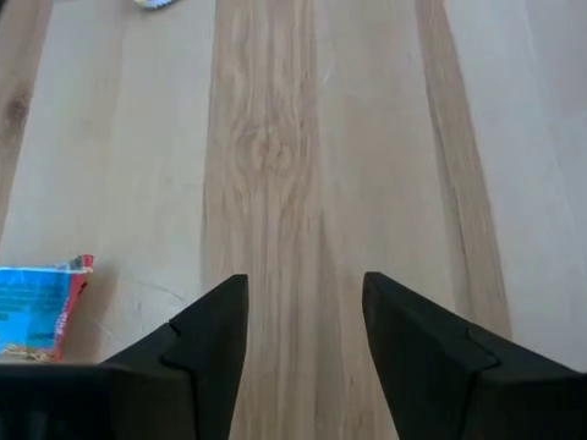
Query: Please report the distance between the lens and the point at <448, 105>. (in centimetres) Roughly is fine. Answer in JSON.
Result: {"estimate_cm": 16}
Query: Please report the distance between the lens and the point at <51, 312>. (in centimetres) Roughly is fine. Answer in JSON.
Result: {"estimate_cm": 13}
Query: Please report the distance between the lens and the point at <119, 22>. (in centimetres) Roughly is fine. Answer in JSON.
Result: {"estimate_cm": 19}
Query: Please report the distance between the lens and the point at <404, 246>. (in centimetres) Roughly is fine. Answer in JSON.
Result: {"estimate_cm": 14}
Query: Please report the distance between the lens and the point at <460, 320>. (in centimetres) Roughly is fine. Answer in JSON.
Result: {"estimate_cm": 8}
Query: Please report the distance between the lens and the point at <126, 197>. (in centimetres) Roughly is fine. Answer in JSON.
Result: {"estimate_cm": 16}
